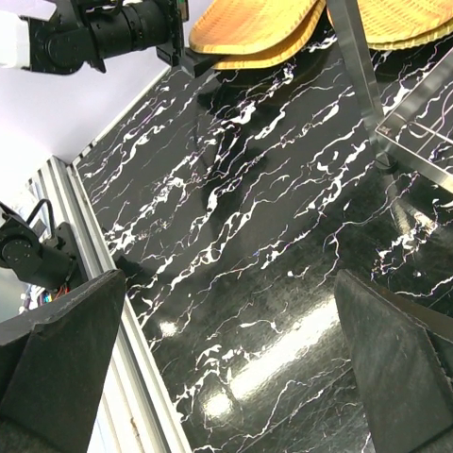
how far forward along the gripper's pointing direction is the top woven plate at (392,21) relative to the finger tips 39.0cm
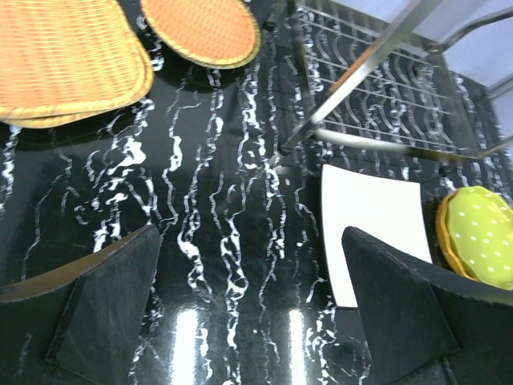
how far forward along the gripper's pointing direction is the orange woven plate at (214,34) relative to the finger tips 42.7cm
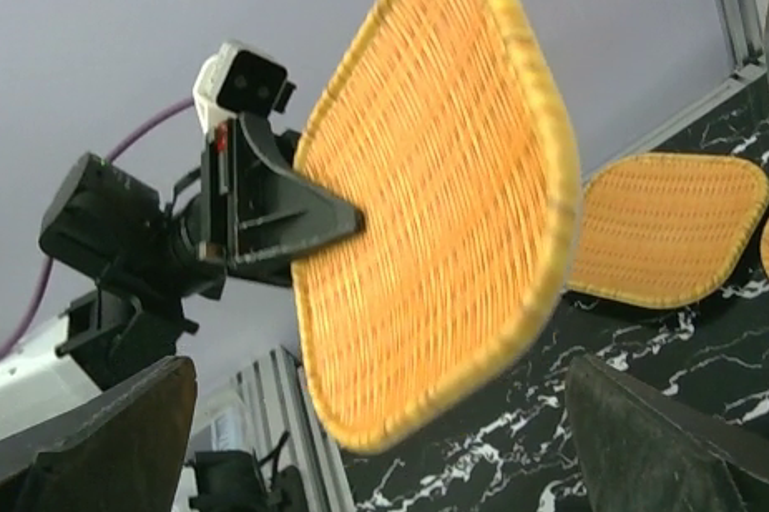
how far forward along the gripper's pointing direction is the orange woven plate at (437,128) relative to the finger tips 15.4cm
